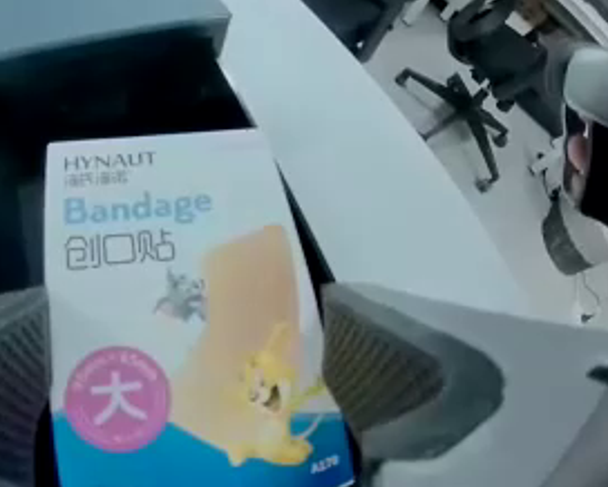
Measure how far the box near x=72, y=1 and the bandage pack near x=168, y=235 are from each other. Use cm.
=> 12.4 centimeters
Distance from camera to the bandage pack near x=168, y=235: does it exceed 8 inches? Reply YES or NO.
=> NO
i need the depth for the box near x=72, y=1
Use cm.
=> 10.0 centimeters
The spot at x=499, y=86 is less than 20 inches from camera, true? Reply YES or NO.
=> NO
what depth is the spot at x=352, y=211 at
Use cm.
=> 21.3 centimeters
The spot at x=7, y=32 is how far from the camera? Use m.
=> 0.083 meters
